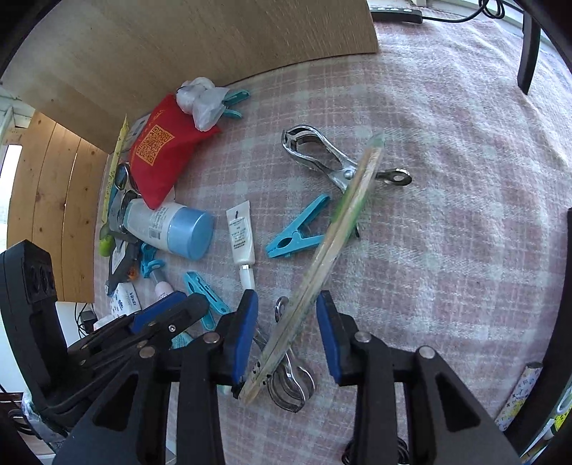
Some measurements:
Operator: farther from camera: the surface at <351, 240> or the surface at <342, 377>?
Robot: The surface at <351, 240>
Operator: Which object lies further away from the lens, the surface at <197, 400> or the surface at <222, 249>?
Robot: The surface at <222, 249>
Operator: Say the depth of the surface at <283, 238>.
Robot: 14.2 cm
Operator: Is the surface at <284, 53> or the surface at <156, 323> the nearer one?
Robot: The surface at <156, 323>
